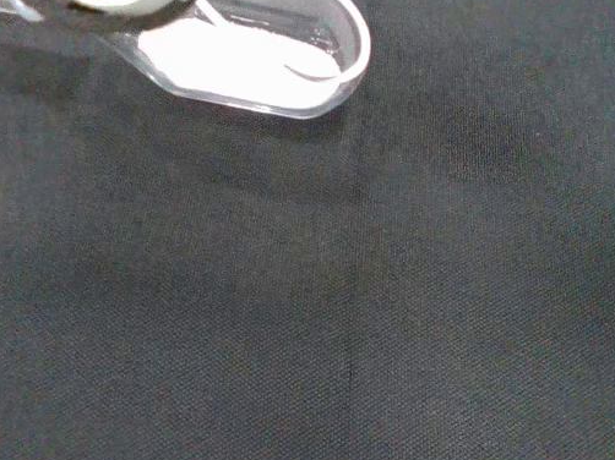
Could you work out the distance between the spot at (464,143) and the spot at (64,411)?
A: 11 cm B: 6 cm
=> A: 11 cm
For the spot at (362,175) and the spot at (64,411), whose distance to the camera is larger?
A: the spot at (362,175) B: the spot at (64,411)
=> A: the spot at (362,175)
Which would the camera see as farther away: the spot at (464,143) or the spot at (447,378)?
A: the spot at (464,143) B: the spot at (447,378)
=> A: the spot at (464,143)
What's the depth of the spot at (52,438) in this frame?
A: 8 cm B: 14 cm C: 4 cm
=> B: 14 cm
